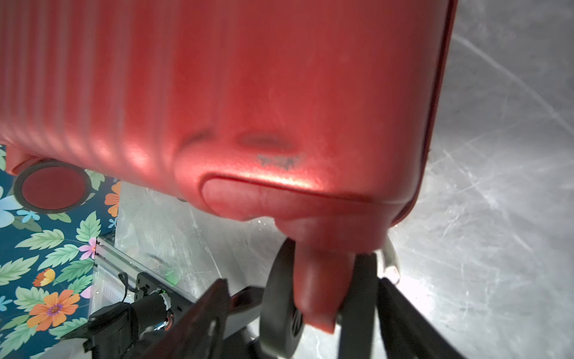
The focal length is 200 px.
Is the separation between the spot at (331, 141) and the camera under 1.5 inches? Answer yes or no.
No
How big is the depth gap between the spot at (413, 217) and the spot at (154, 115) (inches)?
6.8 inches
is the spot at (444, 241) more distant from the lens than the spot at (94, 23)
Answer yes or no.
Yes
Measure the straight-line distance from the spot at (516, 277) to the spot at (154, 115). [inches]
13.3 inches
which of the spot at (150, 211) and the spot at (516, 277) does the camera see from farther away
The spot at (150, 211)
